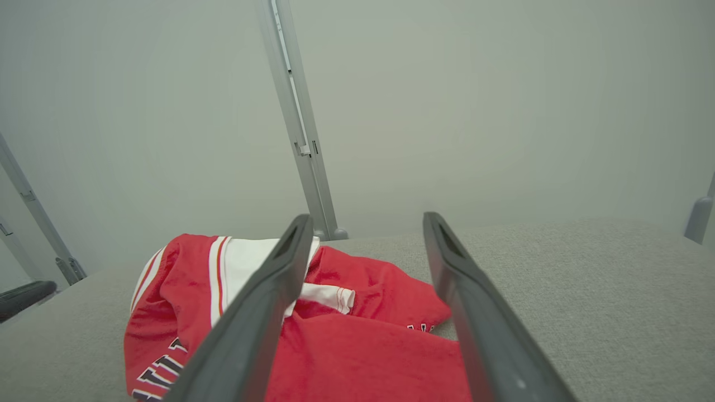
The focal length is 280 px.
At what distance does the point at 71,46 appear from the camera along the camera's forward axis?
0.709m

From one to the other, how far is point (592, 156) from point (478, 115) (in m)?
0.290

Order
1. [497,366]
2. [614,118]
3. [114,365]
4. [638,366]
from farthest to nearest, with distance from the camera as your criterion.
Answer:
[614,118], [114,365], [638,366], [497,366]

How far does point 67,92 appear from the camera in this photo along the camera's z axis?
76.2cm

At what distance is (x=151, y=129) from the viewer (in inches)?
30.40

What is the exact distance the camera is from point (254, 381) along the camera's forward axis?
6.1 centimetres

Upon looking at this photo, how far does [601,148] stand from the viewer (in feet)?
2.060

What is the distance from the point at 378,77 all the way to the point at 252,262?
50.9 centimetres

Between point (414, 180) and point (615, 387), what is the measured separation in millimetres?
562

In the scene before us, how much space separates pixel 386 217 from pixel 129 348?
0.604 metres

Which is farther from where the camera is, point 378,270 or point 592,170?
point 592,170

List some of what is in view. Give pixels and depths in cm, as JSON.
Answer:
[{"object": "post", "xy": [302, 128], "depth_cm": 71.2}]

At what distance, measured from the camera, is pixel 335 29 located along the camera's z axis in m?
0.615

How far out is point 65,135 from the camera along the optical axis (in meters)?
0.818

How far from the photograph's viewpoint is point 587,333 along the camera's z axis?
240 mm

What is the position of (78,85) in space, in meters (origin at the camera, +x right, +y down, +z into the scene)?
(-0.798, -0.328, 0.748)

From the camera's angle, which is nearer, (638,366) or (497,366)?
(497,366)

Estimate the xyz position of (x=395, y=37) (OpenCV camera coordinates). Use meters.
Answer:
(0.085, -0.360, 0.604)
